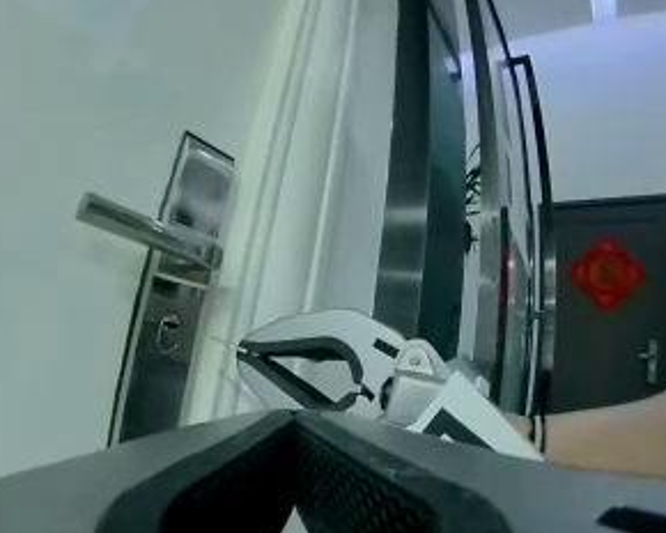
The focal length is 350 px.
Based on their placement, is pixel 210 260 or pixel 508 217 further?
pixel 508 217

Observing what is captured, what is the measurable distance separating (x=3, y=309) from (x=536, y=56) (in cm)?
484.5

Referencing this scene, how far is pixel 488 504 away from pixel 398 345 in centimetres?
14.2

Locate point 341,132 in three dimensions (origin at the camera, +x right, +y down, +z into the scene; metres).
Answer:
(0.014, -0.191, 0.474)

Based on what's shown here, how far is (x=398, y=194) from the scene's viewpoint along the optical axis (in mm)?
635

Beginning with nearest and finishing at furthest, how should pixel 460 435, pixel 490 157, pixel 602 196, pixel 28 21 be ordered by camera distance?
1. pixel 460 435
2. pixel 28 21
3. pixel 490 157
4. pixel 602 196

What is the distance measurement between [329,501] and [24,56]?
366 mm

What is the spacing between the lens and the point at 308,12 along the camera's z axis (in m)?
0.462

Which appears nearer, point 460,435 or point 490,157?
point 460,435

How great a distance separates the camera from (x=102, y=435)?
256 mm

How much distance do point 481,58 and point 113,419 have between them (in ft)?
2.817

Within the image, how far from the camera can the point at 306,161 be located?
42.7cm

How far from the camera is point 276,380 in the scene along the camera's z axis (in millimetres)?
222

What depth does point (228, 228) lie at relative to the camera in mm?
371

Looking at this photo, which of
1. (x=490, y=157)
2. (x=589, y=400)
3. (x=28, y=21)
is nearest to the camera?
(x=28, y=21)

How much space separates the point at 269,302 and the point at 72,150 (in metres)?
0.248

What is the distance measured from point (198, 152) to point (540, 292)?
48.55 inches

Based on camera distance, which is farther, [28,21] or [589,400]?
[589,400]

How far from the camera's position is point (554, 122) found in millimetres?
3286

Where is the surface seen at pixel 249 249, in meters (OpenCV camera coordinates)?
(-0.092, -0.019, 0.371)

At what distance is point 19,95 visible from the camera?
19.4 centimetres

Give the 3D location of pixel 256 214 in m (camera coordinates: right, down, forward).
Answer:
(-0.086, -0.058, 0.379)

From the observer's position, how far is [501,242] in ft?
1.818
